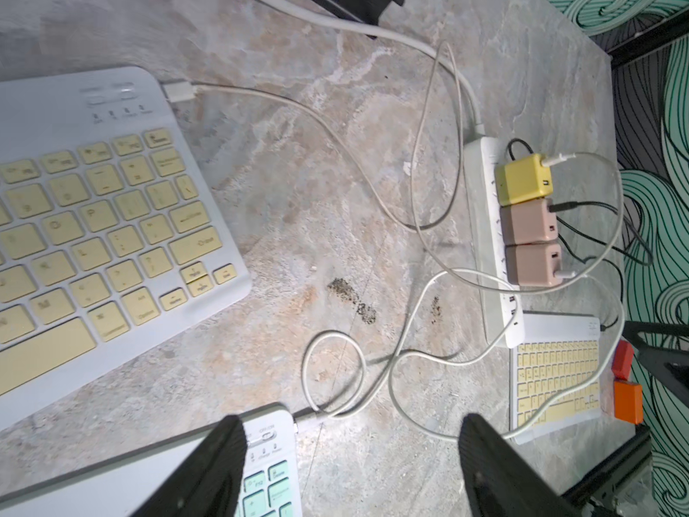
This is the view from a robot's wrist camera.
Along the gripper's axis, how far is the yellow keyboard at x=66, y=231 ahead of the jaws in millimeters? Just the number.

94

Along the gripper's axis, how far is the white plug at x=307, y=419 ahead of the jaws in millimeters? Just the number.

88

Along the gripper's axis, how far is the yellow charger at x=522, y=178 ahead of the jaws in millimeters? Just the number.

252

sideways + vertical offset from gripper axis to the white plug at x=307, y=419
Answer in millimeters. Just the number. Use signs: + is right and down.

[-33, +115]

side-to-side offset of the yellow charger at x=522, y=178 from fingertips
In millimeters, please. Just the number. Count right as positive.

+185

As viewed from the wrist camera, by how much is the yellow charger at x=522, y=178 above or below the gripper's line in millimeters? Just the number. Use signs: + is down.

-23

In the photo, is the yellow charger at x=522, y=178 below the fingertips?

no

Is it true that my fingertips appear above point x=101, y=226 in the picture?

no

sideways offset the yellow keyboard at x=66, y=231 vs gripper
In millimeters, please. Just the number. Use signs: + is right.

-163

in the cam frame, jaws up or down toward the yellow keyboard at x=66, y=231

up

